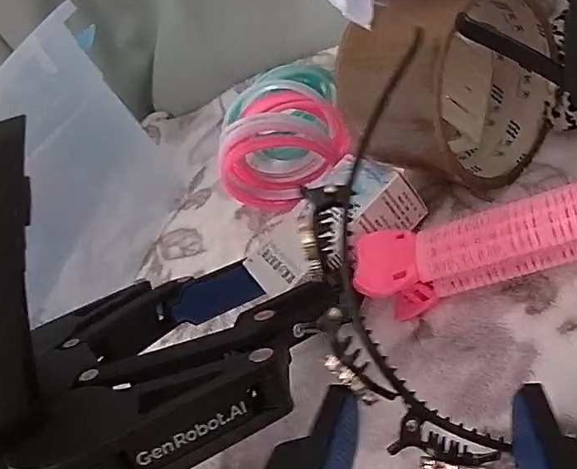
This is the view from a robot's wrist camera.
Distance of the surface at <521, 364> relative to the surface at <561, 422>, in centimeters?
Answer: 2.5 cm.
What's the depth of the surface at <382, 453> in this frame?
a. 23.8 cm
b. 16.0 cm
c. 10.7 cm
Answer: b
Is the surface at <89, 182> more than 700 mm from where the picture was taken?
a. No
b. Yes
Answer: a
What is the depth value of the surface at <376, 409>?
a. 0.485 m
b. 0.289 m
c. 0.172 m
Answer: c
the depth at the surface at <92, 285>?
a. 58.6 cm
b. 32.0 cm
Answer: b
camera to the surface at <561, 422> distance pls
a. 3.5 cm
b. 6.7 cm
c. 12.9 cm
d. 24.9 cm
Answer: c
